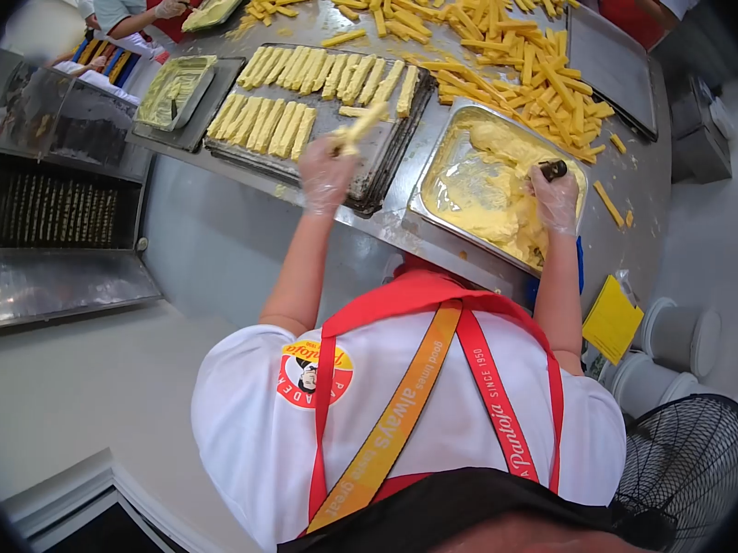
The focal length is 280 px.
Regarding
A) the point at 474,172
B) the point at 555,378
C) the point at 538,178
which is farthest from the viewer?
the point at 474,172

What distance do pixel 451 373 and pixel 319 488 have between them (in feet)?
0.46

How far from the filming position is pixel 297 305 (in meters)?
0.42

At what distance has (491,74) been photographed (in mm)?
483

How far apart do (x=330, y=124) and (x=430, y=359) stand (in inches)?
19.62

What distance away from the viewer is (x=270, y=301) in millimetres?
425

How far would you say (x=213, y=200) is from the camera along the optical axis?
142.7cm

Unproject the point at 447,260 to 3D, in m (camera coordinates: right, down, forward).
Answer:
(0.155, -0.031, 0.546)

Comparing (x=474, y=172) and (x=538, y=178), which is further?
(x=474, y=172)

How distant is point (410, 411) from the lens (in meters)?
0.19

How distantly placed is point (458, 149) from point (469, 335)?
0.42 m

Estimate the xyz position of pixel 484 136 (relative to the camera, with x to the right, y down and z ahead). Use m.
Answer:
(0.227, -0.276, 0.474)

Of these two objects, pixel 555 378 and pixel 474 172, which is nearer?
pixel 555 378

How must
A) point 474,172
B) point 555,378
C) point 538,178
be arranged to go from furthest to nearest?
1. point 474,172
2. point 538,178
3. point 555,378

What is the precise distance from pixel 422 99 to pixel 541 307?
0.47 metres

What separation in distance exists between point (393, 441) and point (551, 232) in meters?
0.37

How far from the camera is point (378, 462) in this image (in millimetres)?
150

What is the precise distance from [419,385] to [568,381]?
15.6cm

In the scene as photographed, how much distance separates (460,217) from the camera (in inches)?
20.35

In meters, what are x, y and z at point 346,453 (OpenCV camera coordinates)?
(-0.014, 0.113, 0.154)

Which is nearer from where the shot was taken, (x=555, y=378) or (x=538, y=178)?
(x=555, y=378)

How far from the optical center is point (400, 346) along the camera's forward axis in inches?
9.39

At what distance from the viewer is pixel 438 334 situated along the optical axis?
254 mm
